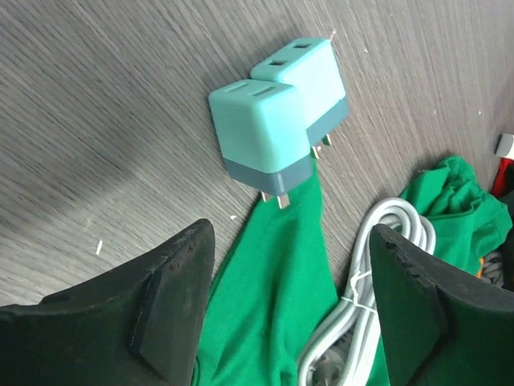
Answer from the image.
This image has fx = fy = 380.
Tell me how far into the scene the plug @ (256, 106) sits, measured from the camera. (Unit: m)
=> Approx. 0.153 meters
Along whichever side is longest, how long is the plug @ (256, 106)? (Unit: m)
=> Approx. 0.062 meters
